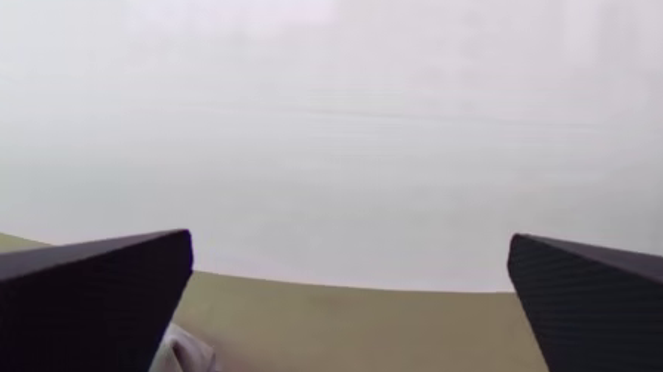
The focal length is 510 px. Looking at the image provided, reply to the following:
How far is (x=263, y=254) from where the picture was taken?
64.0 cm

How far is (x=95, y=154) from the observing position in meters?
0.626

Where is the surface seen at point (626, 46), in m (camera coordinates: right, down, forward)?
(0.374, -0.167, 0.546)

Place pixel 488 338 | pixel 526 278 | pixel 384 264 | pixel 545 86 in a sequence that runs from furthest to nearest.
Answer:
pixel 384 264 → pixel 545 86 → pixel 488 338 → pixel 526 278

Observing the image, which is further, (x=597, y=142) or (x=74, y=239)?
(x=74, y=239)

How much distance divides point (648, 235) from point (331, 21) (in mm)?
520

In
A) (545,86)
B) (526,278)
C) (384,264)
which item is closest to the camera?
(526,278)

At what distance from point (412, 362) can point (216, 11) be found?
446mm

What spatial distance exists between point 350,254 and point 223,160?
19.5 cm

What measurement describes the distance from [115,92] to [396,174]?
1.213ft

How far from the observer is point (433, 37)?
561 mm

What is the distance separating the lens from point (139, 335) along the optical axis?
0.285 feet

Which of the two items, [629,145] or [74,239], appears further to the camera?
[74,239]

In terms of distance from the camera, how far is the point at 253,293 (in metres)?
0.576

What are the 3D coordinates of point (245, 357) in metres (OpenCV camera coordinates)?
(-0.080, 0.162, 0.452)

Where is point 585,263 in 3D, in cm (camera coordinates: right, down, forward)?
(4.1, 1.4, 7.6)

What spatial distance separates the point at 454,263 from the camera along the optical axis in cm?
62.9

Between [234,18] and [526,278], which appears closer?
[526,278]

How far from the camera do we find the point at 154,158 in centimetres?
62.1

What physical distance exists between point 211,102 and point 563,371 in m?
0.566

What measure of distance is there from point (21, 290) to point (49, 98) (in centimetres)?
66.7

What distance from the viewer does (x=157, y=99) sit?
603mm

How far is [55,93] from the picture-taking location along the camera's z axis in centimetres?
61.0
